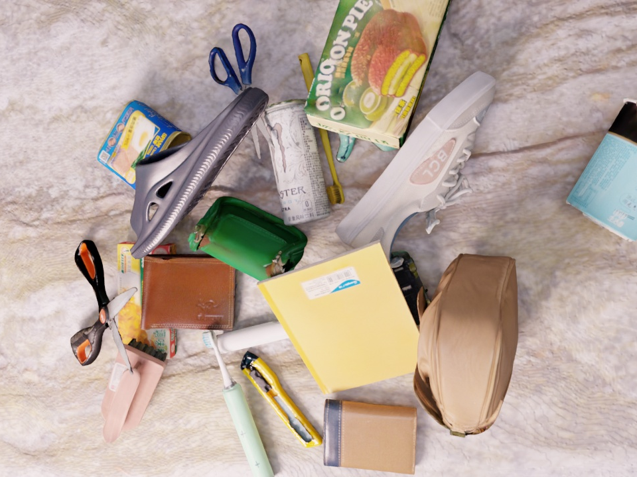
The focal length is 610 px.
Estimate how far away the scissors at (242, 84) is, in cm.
74.9
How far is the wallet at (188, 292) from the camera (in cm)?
79.3
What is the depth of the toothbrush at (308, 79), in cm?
74.9
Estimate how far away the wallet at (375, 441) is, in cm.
76.1
